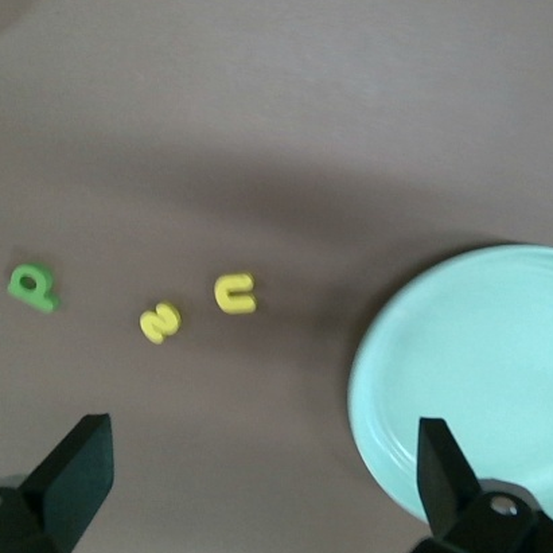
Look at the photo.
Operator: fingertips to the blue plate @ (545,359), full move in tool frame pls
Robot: Right by 167 mm, down by 36 mm and forward by 165 mm.
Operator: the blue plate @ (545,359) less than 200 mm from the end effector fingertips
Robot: No.
